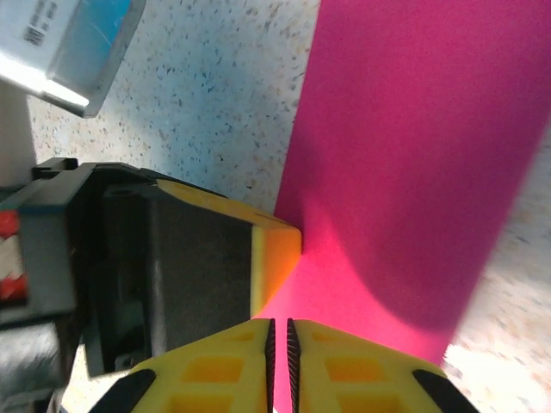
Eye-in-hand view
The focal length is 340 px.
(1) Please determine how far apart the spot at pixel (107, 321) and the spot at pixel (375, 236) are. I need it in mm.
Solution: 99 millimetres
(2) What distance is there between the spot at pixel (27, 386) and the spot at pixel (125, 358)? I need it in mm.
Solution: 41 millimetres
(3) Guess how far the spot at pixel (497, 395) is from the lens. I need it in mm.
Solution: 117 millimetres
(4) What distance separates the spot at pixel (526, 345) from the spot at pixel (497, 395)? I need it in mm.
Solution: 22 millimetres
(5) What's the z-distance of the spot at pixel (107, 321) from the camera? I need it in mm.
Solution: 107 millimetres
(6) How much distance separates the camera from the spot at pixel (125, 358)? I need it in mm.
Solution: 112 millimetres
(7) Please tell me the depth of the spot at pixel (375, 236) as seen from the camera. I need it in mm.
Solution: 132 millimetres
